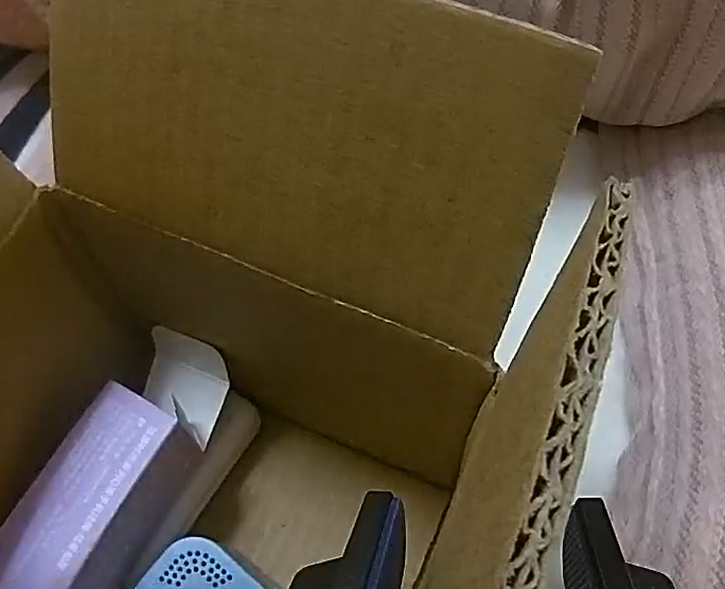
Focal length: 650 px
Guess how far the surface at (372, 120) is from the lens. Round it. Spell it out.
=> five inches
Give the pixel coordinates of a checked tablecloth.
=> checked tablecloth not visible
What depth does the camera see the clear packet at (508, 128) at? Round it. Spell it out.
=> no clear packet in view
Give the pixel coordinates of any box.
=> (310, 126)
Where in the image can you see the lilac carton?
=> (98, 507)
